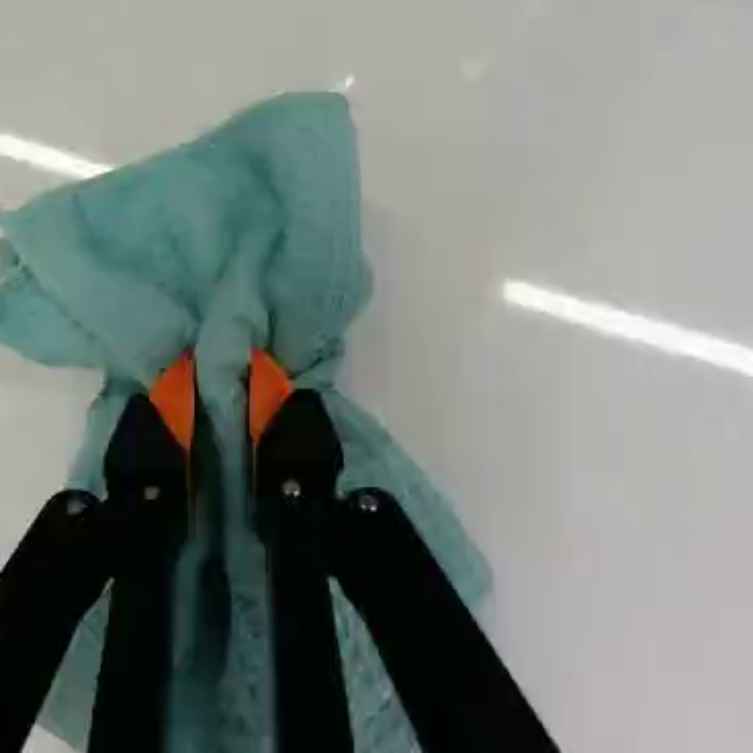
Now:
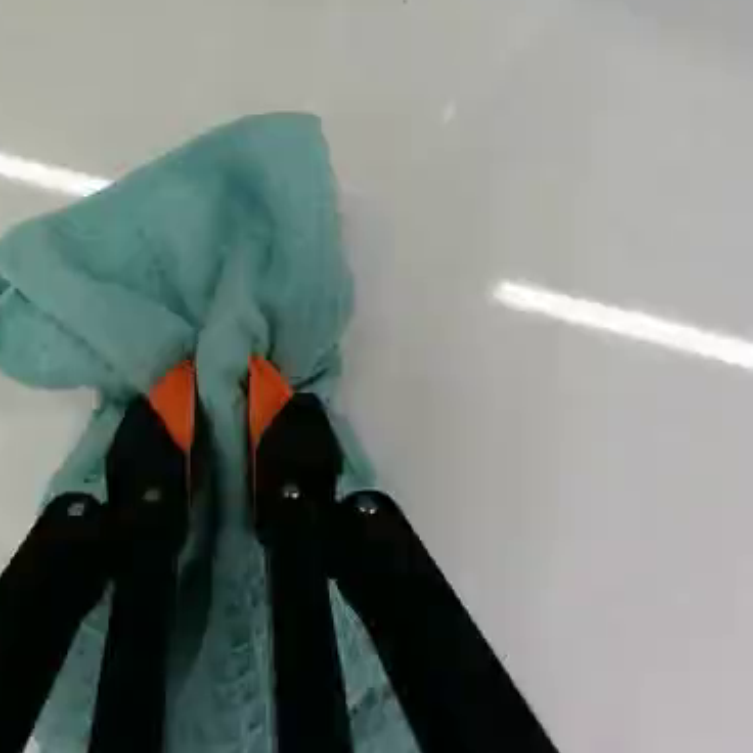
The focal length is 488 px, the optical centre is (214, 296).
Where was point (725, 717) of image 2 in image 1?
[747, 595]
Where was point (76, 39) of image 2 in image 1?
out of view
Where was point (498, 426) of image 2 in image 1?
[529, 322]
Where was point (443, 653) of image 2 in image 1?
on the gripper
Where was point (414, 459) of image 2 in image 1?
[448, 350]
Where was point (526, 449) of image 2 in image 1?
[556, 343]
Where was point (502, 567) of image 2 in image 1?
[531, 449]
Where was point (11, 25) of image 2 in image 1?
out of view
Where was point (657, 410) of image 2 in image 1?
[682, 311]
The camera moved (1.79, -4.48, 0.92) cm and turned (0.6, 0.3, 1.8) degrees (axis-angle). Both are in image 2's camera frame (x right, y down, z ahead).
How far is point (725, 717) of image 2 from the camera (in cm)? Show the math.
Match in image 1: (747, 595)
Lens distortion: too large to triangulate
Depth by eye ≈ 16.5 cm
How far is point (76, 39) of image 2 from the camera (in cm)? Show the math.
Match in image 1: out of view, so can't triangulate
Depth by eye ≈ 27.1 cm
